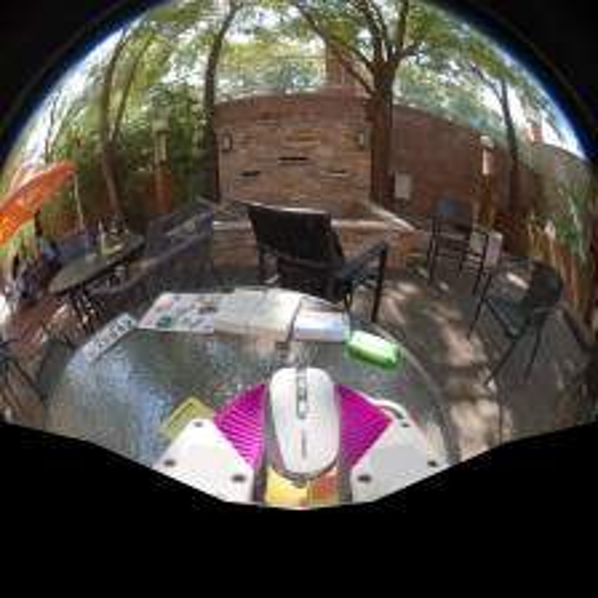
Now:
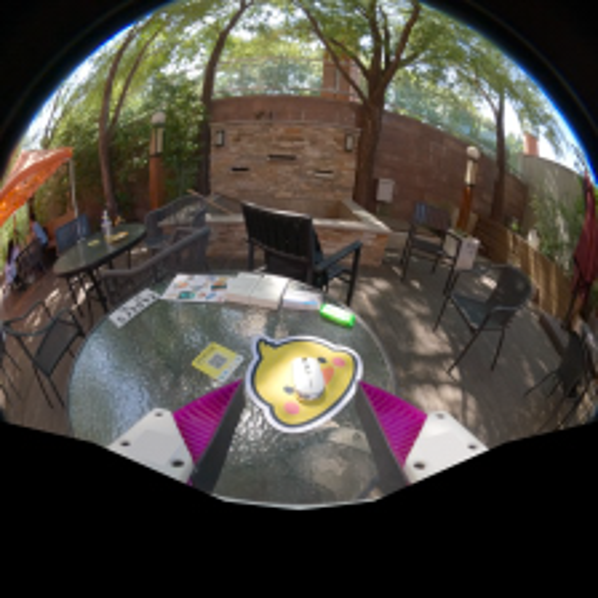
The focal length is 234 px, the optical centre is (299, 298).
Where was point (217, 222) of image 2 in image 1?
[227, 230]
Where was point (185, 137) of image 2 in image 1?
[190, 143]
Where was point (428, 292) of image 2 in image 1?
[457, 294]
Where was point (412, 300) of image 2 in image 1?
[441, 304]
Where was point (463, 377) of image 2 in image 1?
[499, 389]
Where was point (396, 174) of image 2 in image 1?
[412, 170]
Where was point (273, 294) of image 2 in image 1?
[280, 319]
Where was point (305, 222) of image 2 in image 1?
[321, 221]
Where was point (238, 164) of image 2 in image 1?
[248, 168]
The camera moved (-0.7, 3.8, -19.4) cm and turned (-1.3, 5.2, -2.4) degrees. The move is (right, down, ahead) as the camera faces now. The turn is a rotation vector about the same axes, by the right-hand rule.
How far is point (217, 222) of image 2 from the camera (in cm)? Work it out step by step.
Same point in image 1: (227, 230)
Lens distortion: too large to triangulate
Depth by eye ≈ 230.6 cm
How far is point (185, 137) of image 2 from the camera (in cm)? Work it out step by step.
Same point in image 1: (190, 143)
Lens distortion: too large to triangulate
Depth by eye ≈ 258.3 cm
